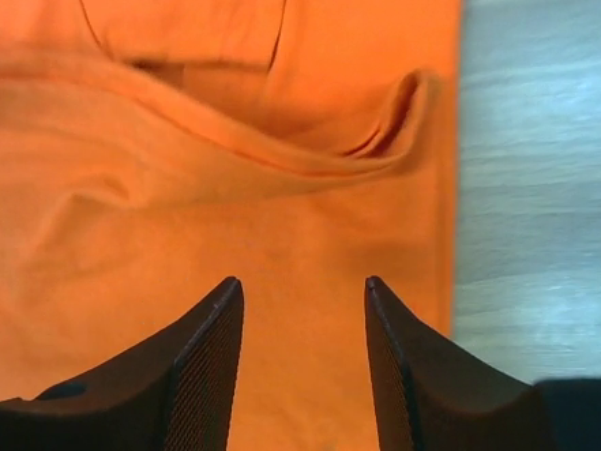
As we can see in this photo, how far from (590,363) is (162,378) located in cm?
17.4

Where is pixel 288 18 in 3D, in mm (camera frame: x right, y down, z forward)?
(-4, -76, 195)

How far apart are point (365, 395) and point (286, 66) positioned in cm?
13.1

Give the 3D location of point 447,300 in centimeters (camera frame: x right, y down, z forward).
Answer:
(5.5, 2.8, 19.9)

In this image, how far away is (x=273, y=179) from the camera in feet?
0.554

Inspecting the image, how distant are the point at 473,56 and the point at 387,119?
0.053 metres

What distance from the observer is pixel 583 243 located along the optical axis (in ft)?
0.620

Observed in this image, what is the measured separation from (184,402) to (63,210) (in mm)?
158

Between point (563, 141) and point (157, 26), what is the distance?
15.6 centimetres

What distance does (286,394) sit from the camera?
222 millimetres

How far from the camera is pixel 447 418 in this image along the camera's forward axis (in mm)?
50

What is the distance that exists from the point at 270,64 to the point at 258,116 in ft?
0.065

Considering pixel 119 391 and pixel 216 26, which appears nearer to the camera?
pixel 119 391

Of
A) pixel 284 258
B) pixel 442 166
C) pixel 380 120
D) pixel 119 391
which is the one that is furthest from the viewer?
pixel 284 258

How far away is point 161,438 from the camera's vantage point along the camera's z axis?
0.077m

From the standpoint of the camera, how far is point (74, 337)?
24.1 cm

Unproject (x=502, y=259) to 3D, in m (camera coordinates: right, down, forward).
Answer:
(0.076, 0.013, 0.198)

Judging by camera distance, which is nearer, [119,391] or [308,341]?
[119,391]

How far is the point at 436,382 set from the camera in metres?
0.077

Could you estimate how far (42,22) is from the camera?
0.719 feet

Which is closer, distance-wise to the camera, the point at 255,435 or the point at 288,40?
the point at 288,40

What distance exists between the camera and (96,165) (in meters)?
0.213

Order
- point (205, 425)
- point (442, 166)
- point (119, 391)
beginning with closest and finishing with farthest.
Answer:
point (119, 391), point (205, 425), point (442, 166)
